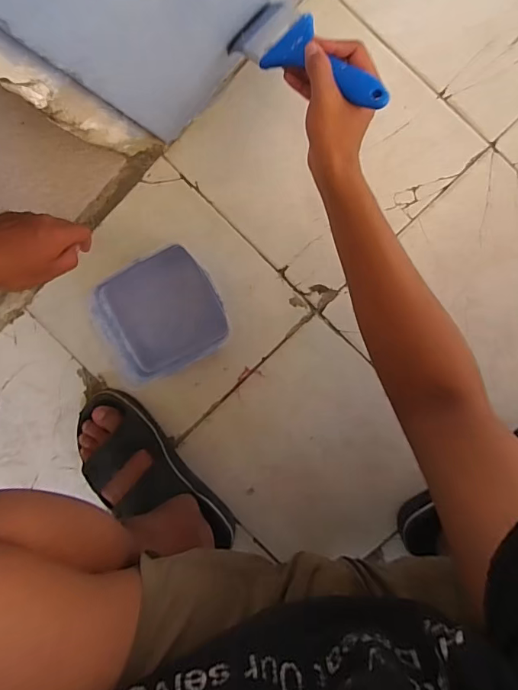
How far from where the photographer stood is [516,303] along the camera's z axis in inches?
22.62

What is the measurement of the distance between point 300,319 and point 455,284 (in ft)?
0.680

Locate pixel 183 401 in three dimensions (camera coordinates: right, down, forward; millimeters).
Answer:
(-108, 72, 634)

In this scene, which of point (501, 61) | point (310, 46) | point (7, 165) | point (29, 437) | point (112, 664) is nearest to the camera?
point (112, 664)

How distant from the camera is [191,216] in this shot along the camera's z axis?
56.2cm

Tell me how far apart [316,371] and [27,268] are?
15.11 inches

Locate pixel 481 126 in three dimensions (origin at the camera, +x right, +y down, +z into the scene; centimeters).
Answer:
(27.9, -27.6, 50.9)

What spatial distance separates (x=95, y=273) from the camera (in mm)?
592

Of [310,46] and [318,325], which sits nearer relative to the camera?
[310,46]

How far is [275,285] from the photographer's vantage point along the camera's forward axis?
581mm

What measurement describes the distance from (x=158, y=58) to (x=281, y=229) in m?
0.258

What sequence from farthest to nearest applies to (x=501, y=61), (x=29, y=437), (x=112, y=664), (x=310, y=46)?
(x=29, y=437) → (x=501, y=61) → (x=310, y=46) → (x=112, y=664)

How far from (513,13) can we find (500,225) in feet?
0.848

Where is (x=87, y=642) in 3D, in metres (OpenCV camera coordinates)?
(-0.096, 0.159, 0.272)

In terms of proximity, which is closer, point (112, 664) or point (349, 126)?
point (112, 664)

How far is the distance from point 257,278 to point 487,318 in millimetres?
306

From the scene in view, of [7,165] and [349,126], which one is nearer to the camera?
[349,126]

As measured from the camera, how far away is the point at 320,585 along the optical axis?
0.480 metres

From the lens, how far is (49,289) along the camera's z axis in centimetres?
60.3

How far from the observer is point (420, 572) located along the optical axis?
471 millimetres

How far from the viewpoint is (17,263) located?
0.415 metres

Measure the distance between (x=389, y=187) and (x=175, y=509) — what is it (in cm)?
48.8

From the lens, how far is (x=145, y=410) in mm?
634
